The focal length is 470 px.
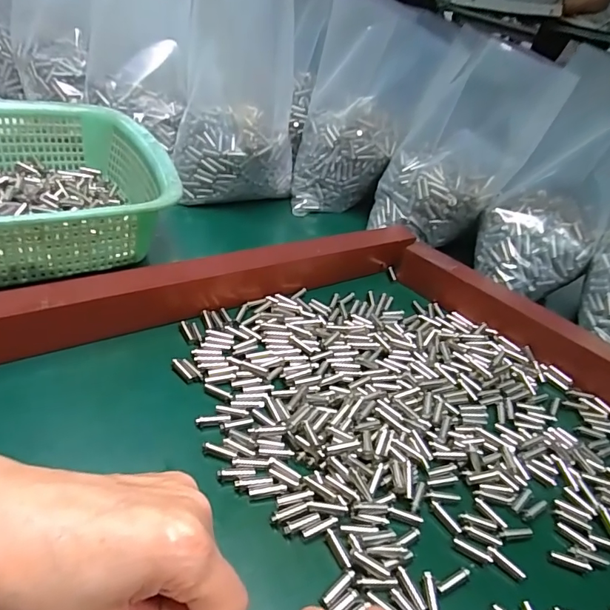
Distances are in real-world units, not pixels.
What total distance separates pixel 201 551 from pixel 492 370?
27.7cm

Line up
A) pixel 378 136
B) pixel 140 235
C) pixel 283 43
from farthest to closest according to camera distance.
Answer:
1. pixel 378 136
2. pixel 283 43
3. pixel 140 235

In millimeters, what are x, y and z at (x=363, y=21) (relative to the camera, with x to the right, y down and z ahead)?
(62, -301, 494)

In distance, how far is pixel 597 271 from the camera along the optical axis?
412mm

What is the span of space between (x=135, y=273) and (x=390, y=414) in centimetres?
20.4

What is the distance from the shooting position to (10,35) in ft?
2.004

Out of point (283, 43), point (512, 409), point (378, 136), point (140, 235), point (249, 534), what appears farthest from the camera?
point (378, 136)

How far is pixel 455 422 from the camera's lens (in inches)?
12.60

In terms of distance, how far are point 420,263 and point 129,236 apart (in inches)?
10.31

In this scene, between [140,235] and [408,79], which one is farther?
[408,79]

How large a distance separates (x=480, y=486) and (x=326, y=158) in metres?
0.373

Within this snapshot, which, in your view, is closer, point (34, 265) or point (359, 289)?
point (34, 265)

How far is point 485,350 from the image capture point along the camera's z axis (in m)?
0.386

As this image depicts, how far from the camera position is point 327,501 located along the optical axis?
0.255 m

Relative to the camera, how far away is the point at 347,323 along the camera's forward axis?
15.32 inches

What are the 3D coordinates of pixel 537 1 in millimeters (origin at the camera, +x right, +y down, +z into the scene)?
(732, -953, 1466)

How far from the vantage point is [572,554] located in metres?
0.257

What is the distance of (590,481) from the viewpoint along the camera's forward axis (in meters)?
0.299

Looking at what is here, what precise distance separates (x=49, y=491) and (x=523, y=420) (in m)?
0.299

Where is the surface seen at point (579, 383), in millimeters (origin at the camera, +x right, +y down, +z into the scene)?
(219, 63, 373)

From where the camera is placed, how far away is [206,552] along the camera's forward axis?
0.542ft

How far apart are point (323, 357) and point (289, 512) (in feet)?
0.411

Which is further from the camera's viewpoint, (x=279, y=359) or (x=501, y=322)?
(x=501, y=322)
